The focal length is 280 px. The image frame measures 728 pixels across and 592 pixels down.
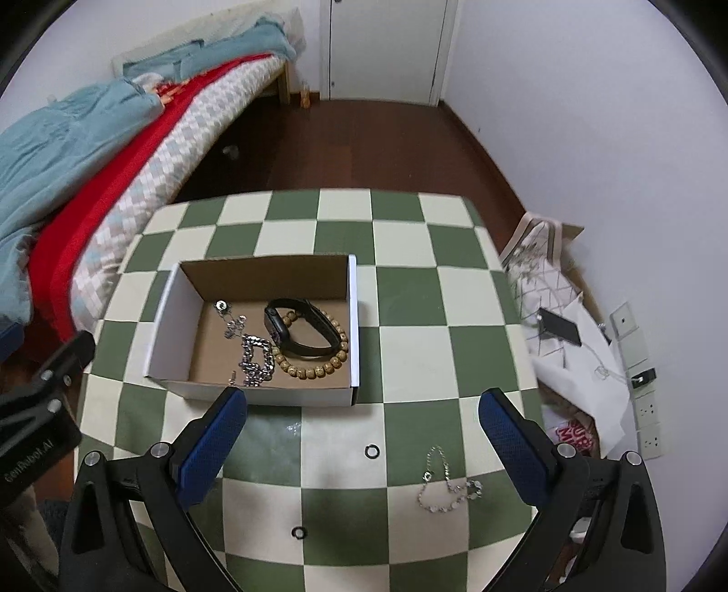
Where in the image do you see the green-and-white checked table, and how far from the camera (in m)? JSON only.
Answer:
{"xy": [409, 292], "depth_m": 0.317}

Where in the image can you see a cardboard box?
[182, 378]

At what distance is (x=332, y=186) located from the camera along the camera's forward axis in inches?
43.60

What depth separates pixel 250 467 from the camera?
0.21m

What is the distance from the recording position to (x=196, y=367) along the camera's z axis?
10.00 inches

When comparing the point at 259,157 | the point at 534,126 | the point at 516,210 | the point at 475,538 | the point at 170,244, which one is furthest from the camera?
the point at 259,157

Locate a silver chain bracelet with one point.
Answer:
[448,482]

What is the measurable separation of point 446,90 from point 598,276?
6.183ft

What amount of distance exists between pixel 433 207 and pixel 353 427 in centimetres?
32.7

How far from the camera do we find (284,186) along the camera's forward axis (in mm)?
1094

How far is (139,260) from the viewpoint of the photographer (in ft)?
1.06

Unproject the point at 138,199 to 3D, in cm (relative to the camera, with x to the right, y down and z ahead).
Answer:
(-44.7, -21.8, 39.4)

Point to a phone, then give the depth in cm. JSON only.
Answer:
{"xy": [559, 327], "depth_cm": 58.2}

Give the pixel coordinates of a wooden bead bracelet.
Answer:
(315, 371)

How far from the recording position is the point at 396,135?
4.649 ft

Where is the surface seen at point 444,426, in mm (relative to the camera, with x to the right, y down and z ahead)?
(79, 112, 243)

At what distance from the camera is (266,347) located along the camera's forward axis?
0.27 meters

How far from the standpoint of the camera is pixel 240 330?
10.97 inches

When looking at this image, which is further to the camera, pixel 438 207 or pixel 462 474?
pixel 438 207

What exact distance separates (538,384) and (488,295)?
0.45 metres

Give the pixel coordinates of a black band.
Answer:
(305, 327)

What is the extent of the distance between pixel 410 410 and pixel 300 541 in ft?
0.54

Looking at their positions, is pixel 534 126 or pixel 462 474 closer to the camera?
pixel 462 474
